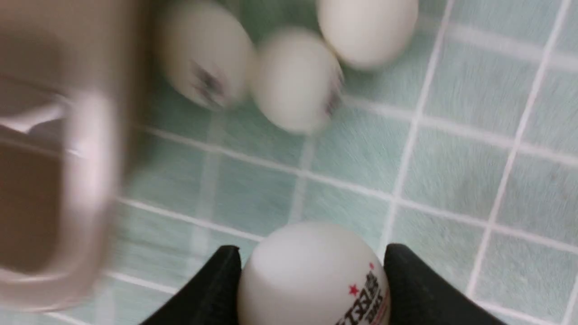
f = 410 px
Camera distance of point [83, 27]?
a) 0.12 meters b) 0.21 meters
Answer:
b
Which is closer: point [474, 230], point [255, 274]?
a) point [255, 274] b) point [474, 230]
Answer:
a
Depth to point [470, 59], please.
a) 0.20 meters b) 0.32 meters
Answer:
a
